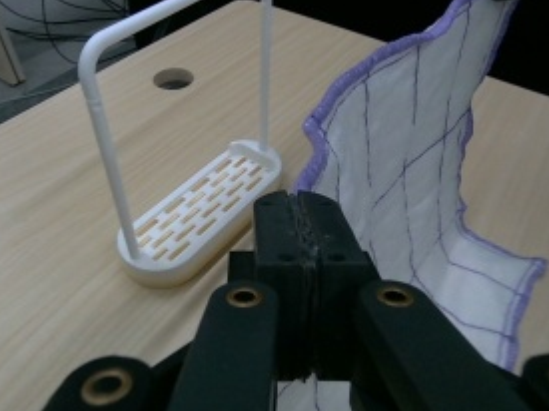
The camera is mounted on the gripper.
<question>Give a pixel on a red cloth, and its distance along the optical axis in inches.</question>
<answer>Not in the image.</answer>
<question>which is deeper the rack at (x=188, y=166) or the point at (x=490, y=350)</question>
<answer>The rack at (x=188, y=166).</answer>
